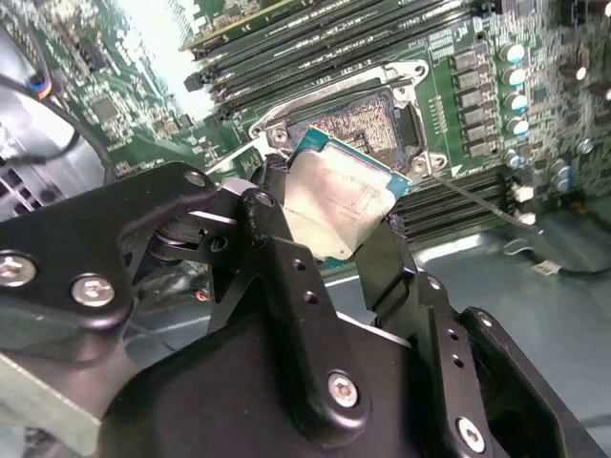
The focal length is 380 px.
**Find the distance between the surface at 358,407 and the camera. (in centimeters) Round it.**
approx. 6 cm

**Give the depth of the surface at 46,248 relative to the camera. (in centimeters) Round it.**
approx. 6 cm

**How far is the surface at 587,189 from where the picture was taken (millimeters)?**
approx. 236 mm

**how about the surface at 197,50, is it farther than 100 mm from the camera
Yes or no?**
yes

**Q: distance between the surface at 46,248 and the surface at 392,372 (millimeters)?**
approx. 70 mm

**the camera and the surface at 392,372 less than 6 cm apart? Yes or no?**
no

